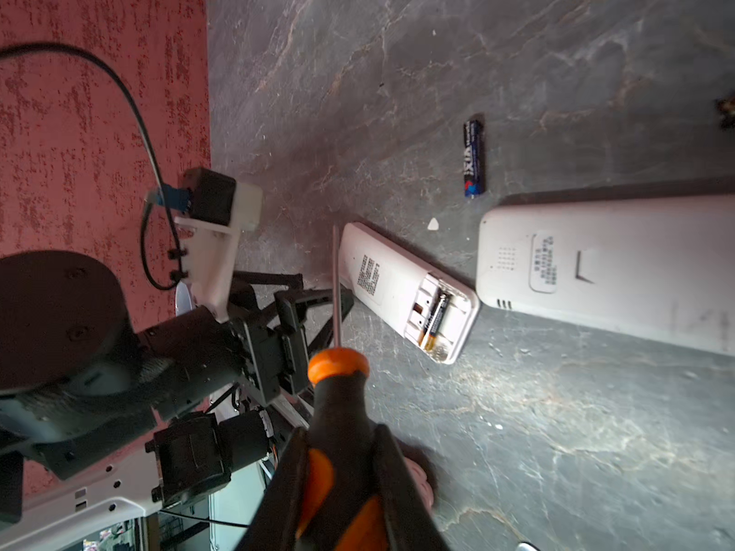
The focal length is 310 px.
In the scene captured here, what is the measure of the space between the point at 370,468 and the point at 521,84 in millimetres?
195

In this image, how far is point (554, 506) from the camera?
186mm

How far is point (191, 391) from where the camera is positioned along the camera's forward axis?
187 mm

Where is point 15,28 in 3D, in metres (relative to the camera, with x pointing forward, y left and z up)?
(0.405, 0.533, 0.351)

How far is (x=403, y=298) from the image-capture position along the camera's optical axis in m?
0.230

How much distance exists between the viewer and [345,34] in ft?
0.900

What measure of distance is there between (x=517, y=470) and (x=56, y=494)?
16.27 inches

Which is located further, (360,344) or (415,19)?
(360,344)

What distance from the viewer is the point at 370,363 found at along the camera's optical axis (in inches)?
11.21

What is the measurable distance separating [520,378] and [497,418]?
3.1 cm

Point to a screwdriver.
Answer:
[336, 381]

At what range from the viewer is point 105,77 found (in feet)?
1.592

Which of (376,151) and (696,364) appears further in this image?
(376,151)

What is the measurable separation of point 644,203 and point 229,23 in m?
0.571

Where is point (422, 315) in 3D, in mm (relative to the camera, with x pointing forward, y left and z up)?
(223, -37, -26)

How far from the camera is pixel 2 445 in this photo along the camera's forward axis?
12.1 centimetres

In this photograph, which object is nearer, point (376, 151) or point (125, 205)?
point (376, 151)

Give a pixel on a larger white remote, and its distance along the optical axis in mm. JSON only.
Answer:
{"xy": [615, 277], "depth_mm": 145}

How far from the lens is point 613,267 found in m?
0.145
